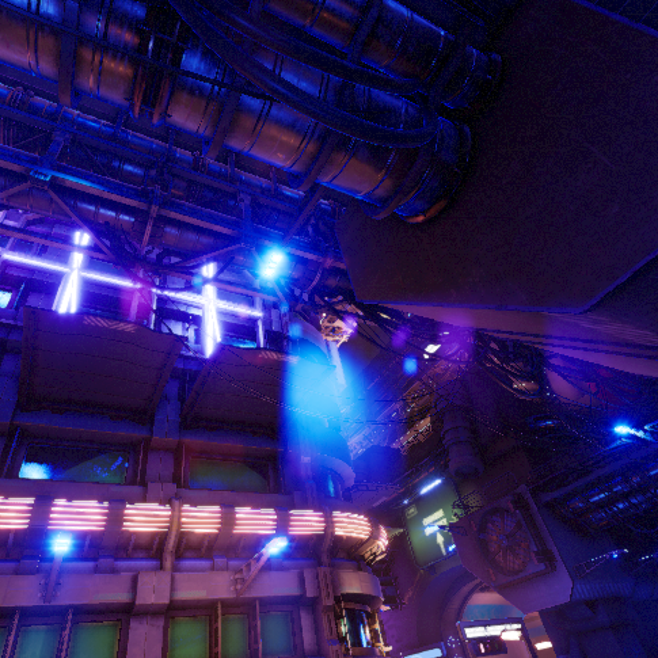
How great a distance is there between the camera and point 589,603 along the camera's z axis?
88.8ft

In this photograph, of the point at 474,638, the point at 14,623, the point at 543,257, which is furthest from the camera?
the point at 474,638

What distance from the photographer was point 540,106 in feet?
20.8

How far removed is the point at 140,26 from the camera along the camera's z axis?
4885mm

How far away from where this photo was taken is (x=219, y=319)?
1906 centimetres

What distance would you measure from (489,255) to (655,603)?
36.6m

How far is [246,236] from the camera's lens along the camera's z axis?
11.4 metres

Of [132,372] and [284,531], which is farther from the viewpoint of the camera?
[284,531]

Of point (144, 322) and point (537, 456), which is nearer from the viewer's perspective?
point (144, 322)

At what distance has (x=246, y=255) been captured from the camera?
1219cm

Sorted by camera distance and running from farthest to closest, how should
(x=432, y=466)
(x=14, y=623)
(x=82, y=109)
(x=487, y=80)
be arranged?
1. (x=432, y=466)
2. (x=82, y=109)
3. (x=14, y=623)
4. (x=487, y=80)

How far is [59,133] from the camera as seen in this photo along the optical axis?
406 inches

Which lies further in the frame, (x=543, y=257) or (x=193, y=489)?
(x=193, y=489)

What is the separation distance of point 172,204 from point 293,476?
35.0 feet

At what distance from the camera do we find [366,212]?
791 centimetres

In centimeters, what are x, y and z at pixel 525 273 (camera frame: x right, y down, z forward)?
(257, -75, 601)

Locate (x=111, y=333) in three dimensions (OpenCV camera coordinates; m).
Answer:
(-5.97, 0.10, 11.37)

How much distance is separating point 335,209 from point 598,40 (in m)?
10.1

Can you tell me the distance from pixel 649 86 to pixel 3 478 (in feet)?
50.7

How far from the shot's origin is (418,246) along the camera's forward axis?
26.5 feet

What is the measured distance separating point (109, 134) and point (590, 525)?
32.1m

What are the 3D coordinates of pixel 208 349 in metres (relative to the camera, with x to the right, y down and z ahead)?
(-4.92, 0.80, 17.12)

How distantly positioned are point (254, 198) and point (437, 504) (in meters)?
35.6
